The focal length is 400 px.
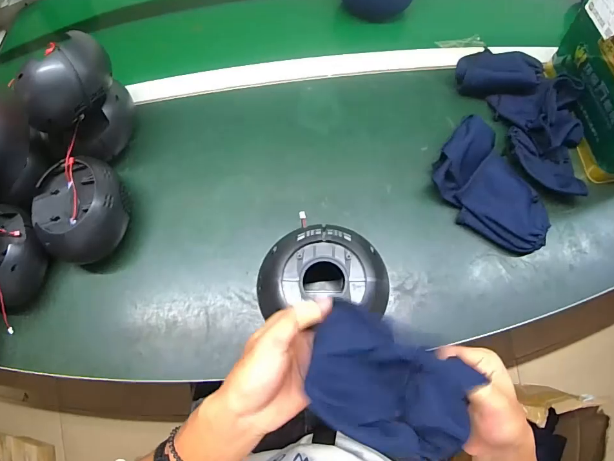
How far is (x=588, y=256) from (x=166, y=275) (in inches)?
22.13

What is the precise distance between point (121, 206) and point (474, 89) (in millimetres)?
500

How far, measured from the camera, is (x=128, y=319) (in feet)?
1.452

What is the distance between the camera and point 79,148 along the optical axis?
0.431 meters

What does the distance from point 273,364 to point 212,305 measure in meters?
0.187

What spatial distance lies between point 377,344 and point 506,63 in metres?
0.449

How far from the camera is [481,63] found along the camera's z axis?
1.640ft

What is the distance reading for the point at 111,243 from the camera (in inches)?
17.29

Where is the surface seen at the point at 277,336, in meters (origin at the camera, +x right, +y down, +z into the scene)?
(-0.022, 0.079, 0.290)

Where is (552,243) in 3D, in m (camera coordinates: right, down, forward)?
(0.330, 0.030, 0.463)

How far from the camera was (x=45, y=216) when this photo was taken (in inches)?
16.00

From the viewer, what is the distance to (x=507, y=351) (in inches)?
42.09

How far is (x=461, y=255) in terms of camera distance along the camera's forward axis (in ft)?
1.520

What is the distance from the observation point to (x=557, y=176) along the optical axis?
1.517 feet

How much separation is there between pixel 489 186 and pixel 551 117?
0.533ft

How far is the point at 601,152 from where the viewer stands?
45.6 centimetres

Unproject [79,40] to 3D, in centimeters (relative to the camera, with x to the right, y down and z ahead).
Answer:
(-26.7, -20.8, 36.4)
